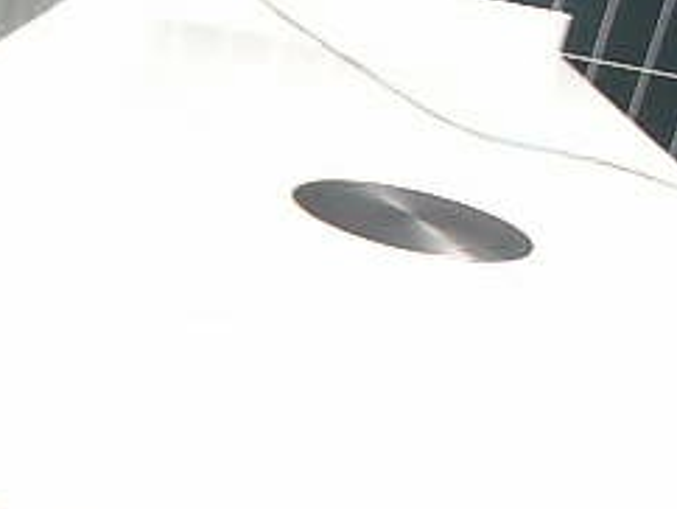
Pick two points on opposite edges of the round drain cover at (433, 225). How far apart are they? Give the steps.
Real size ≈ 16.4 cm
Endpoints: (295, 191), (531, 250)
Apparent size = sqrt((531 - 295)^2 + (250 - 191)^2) = 243 px
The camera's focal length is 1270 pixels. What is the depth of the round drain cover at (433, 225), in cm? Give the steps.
Depth = focal length * real size / apparent size = 1270 * 16.4 / 243 = 85.7 cm
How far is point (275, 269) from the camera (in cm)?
71.6
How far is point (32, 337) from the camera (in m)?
0.57
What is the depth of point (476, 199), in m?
0.95
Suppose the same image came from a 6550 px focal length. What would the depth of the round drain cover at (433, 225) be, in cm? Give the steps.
Depth = focal length * real size / apparent size = 6550 * 16.4 / 243 = 442.1 cm
